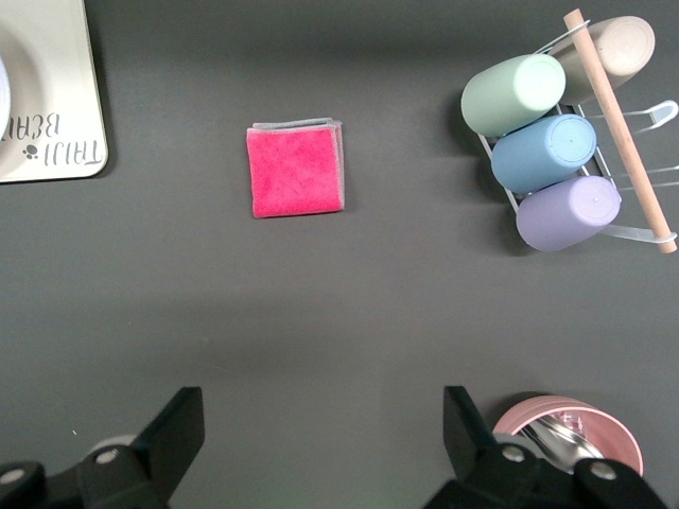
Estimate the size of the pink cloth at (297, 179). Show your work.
Real size ≈ 12.2 cm
Opposite edges: (293, 122), (300, 214)
Apparent size = √((300 - 293)² + (214 - 122)²) = 92 px
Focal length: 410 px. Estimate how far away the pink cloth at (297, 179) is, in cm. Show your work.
Distance from the camera = focal length · real size / apparent size = 410 · 12.2 / 92 = 54.4 cm
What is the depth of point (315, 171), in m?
0.54
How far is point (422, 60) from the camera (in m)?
0.53
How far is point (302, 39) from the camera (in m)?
0.53
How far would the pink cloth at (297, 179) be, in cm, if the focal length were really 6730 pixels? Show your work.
Distance from the camera = focal length · real size / apparent size = 6730 · 12.2 / 92 = 892.5 cm
